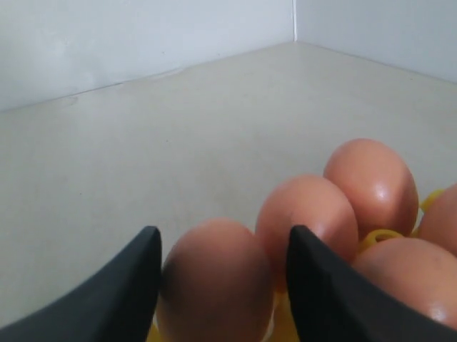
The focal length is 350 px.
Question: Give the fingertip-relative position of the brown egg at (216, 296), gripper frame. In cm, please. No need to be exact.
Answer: Relative to the gripper's fingertips, the brown egg at (216, 296) is positioned 0 centimetres left, 0 centimetres down and 2 centimetres back.

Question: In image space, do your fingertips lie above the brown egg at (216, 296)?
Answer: Yes.

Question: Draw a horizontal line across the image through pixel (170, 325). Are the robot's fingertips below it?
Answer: No.

